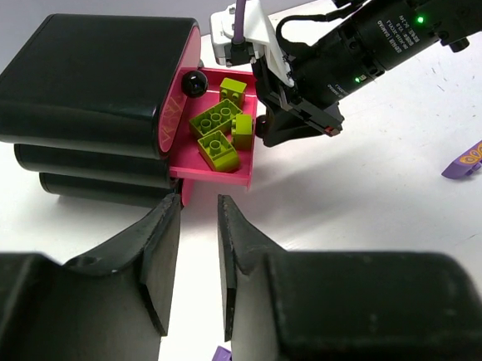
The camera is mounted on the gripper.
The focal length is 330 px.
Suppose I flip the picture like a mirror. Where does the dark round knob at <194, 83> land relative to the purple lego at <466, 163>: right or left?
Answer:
right
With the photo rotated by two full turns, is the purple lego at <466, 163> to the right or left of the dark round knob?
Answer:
right
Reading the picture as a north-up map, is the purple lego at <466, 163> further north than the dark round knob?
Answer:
no
